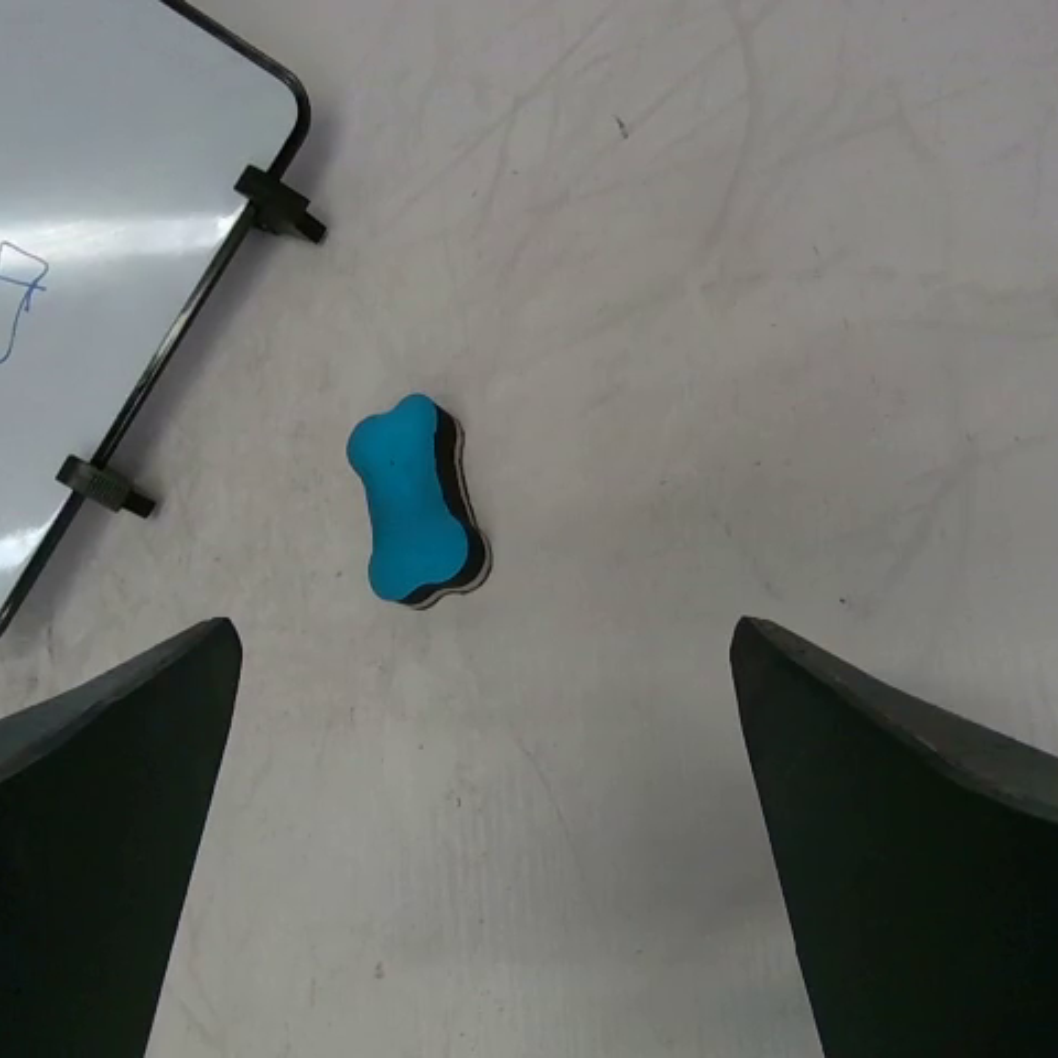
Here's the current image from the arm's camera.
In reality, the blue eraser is 35 millimeters wide.
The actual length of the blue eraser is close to 73 millimeters.
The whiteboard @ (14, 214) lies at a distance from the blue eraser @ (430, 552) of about 256 millimeters.
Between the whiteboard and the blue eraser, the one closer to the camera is the blue eraser.
